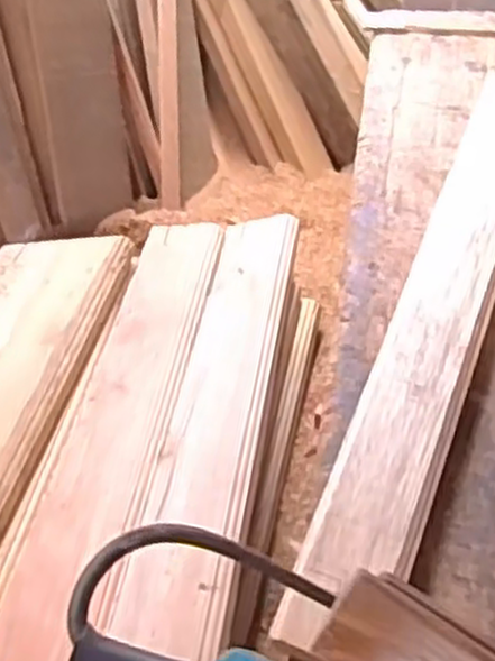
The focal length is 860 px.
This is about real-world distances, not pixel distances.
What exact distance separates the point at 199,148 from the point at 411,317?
2.368ft

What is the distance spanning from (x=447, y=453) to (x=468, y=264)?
0.210m

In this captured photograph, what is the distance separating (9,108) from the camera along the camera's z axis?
115.4 centimetres

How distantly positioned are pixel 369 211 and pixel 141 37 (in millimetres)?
578

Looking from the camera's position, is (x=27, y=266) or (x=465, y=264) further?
(x=27, y=266)

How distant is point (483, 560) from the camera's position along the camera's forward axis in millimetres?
762

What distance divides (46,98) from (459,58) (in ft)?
1.911

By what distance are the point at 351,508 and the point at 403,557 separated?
0.056 metres

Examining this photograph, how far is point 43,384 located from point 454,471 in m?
0.453

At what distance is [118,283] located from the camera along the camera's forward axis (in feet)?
3.643

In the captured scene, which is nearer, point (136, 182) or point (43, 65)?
point (43, 65)

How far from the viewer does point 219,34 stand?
146.5 cm

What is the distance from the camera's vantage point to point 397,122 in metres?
1.065

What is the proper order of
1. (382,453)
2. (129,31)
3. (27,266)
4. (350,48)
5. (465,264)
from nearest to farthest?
(382,453) < (465,264) < (27,266) < (129,31) < (350,48)

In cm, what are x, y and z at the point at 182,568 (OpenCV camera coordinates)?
(-5.8, 21.0, 81.2)

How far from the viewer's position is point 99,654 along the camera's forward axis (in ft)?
1.110

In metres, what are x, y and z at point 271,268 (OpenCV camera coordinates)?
(0.031, -0.083, 1.127)

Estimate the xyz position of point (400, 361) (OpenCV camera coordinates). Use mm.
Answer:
(148, 28, 839)

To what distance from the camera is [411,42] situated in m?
1.137

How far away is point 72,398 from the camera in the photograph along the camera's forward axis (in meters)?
0.993

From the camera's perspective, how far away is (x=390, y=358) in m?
0.844

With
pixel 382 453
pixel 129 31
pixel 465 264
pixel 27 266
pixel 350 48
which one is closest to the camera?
pixel 382 453

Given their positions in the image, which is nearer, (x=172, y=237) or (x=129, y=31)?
(x=172, y=237)
